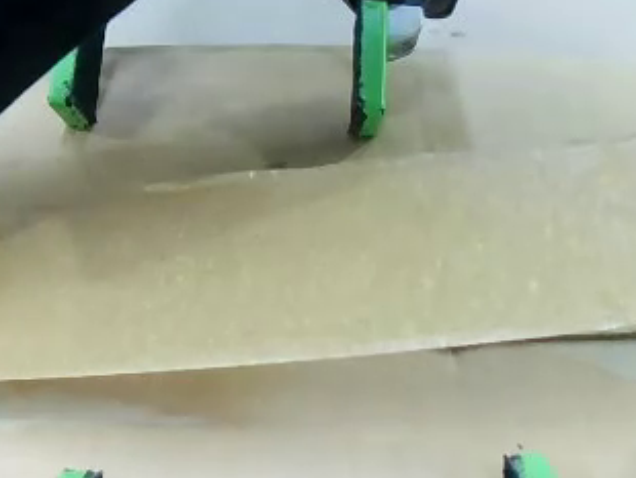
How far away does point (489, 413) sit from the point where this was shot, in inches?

6.8 inches.

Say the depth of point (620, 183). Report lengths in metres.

0.170 metres.

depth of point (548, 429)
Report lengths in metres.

0.170 metres.

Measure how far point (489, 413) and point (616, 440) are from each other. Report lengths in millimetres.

33 millimetres.

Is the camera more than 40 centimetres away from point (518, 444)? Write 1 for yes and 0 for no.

0

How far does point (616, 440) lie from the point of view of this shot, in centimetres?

16.8 centimetres.

